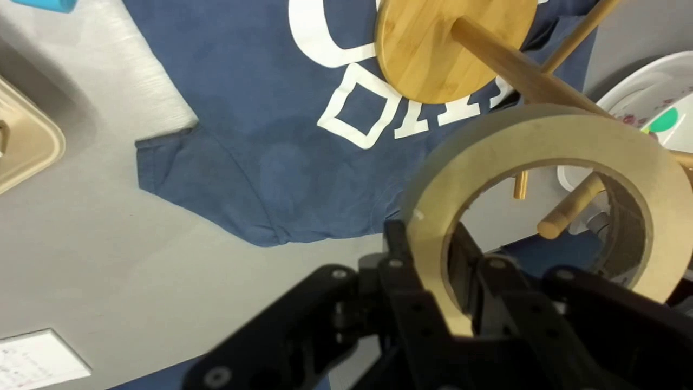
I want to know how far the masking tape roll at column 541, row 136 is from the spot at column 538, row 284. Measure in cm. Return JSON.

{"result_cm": 5.0}

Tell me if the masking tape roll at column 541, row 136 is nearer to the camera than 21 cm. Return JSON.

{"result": true}

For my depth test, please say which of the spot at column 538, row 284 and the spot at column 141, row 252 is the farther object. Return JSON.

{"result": "spot at column 141, row 252"}

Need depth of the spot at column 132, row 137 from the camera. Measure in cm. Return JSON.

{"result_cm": 37.2}

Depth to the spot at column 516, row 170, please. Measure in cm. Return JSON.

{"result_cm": 14.1}

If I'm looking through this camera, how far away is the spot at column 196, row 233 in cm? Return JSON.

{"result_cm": 47.7}

